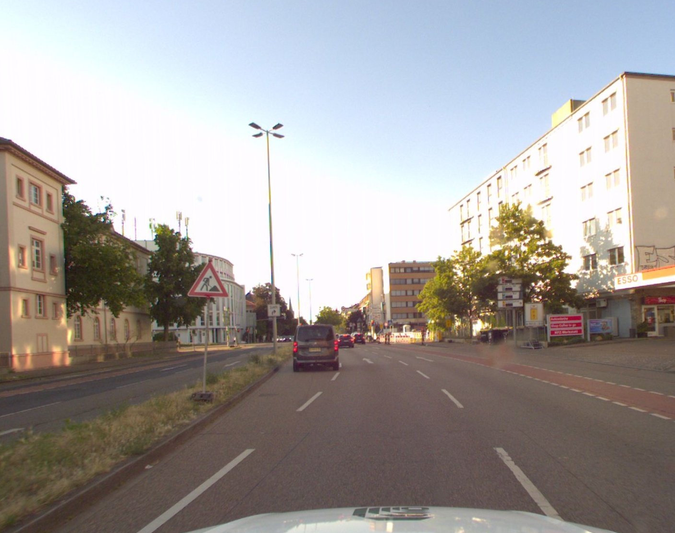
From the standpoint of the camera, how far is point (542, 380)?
12.6 meters

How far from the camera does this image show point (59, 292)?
3367 centimetres

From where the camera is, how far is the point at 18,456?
5.17 metres

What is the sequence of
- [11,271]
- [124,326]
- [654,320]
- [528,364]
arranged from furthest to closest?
1. [124,326]
2. [654,320]
3. [11,271]
4. [528,364]

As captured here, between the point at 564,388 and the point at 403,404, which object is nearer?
the point at 403,404

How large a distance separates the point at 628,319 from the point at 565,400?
27.2 metres

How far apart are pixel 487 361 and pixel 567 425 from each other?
14.8m

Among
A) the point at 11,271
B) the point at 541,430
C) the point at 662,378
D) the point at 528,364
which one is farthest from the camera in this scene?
the point at 11,271

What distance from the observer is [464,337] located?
47.3 m

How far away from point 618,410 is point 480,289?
2761 cm

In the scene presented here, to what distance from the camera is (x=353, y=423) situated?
293 inches

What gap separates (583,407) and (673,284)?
2833 cm

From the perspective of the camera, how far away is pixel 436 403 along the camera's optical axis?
909 centimetres

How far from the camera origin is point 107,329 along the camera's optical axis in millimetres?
49731

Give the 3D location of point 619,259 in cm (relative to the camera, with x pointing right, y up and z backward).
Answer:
(2056, 53, -3223)

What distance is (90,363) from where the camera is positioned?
35809 millimetres

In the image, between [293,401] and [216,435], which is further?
[293,401]

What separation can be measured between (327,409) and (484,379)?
645 cm

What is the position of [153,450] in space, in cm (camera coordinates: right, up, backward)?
(-218, -219, -561)

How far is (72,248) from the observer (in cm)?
3270

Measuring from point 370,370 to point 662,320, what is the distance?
24.8 m

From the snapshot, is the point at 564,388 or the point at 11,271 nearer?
the point at 564,388

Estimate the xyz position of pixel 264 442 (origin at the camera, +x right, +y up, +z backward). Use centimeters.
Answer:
(-99, -246, -646)
